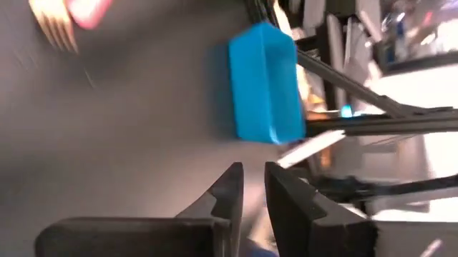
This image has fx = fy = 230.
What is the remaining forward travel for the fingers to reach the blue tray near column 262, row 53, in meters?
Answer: 0.250 meters
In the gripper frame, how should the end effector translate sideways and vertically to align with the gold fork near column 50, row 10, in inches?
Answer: Left: 6.0 inches, then up: 3.3 inches
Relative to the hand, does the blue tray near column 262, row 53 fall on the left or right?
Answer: Right
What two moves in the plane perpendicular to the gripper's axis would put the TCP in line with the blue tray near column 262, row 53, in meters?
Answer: Right: 0.034 meters, then up: 0.046 meters
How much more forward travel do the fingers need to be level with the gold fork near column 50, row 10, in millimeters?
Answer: 106 millimeters
